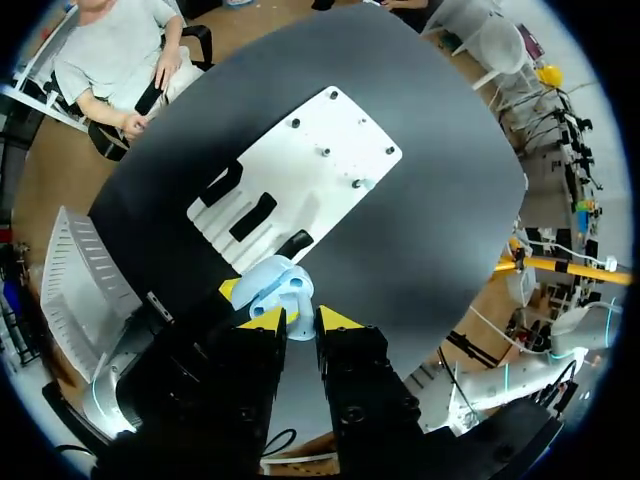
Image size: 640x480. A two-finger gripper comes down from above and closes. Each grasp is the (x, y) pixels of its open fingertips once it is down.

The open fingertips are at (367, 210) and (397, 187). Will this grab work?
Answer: No

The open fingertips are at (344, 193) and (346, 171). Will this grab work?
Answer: No

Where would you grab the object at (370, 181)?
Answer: [[360, 196], [363, 174]]

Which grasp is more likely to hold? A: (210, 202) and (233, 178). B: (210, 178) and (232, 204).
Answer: B

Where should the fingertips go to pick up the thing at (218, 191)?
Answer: [[215, 175], [235, 197]]

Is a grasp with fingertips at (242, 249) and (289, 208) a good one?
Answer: No

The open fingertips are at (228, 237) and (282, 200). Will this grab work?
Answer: Yes

